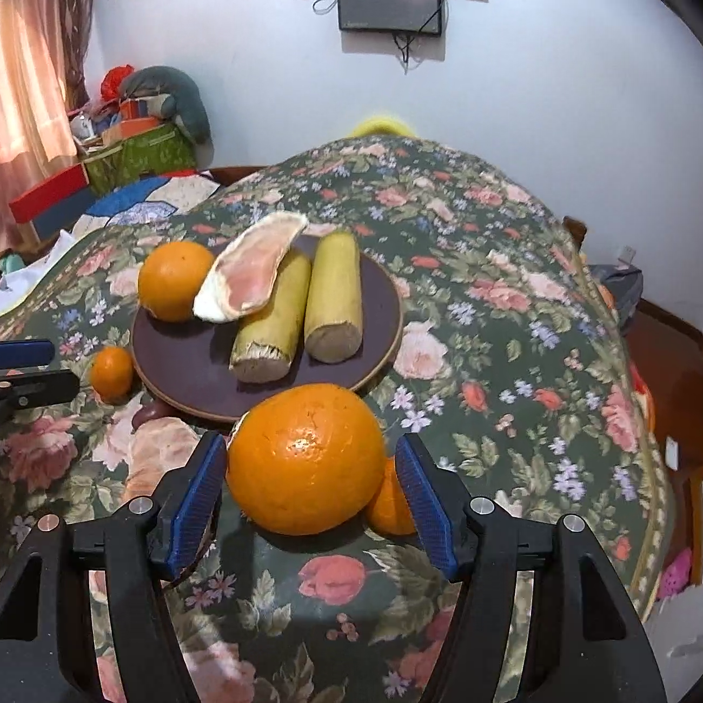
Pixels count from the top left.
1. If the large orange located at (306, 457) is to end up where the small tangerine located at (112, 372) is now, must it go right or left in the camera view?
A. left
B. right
A.
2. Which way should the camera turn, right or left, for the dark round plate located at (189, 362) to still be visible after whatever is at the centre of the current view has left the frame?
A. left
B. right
A.
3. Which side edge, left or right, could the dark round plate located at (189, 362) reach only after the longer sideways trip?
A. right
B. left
A.
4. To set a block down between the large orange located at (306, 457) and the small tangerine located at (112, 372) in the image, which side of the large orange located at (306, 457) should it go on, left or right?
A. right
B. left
B.
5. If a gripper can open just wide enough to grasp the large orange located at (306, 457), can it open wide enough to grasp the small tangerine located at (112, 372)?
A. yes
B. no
A.
